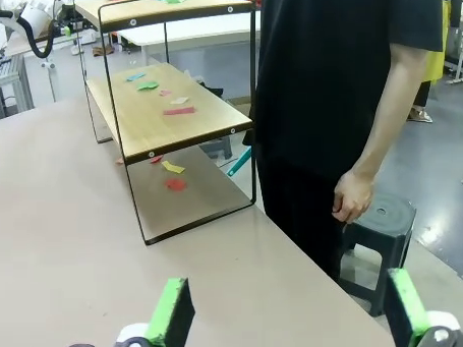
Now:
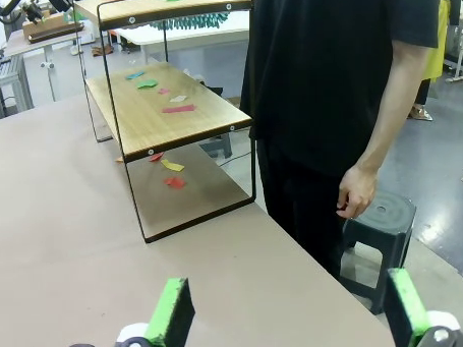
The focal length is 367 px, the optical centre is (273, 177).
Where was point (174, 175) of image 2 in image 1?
[175, 177]
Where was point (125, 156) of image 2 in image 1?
[126, 158]
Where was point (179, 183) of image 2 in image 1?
[179, 185]
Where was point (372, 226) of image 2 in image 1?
[372, 228]
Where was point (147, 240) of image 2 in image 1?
[147, 242]
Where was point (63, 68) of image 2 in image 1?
[64, 68]
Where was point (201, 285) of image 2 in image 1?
[202, 287]
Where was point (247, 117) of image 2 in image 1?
[248, 120]
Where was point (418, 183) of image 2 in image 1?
[418, 185]
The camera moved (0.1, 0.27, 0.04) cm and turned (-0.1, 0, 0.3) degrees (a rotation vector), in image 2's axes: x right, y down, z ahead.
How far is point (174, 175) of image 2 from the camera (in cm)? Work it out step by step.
In image 1: (175, 177)
Lens distortion: small
Corrected for the turn = (175, 177) rotated by (0.1, 0, -0.3) degrees = (175, 177)
Parallax in y = 177 - 175 = 2 px, too small to triangulate
Depth ≈ 71.6 cm
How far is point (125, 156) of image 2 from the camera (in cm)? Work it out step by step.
In image 1: (126, 158)
Lens distortion: too large to triangulate
Depth ≈ 47.6 cm
